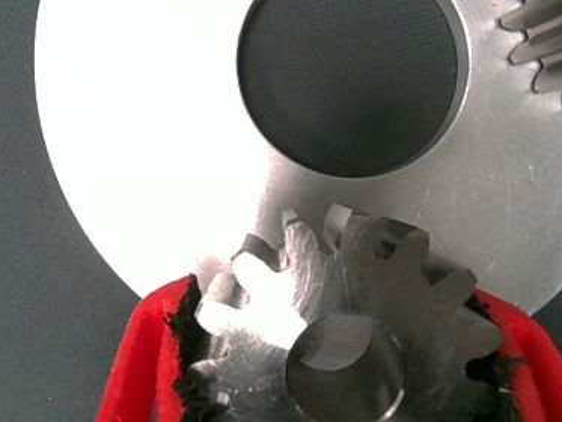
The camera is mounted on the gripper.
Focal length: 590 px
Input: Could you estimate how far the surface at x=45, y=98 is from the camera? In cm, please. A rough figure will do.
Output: 12cm
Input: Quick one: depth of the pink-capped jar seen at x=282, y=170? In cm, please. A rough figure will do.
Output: not in this picture
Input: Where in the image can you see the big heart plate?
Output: not in frame
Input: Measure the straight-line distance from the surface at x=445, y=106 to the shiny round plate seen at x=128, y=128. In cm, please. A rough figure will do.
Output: 7cm
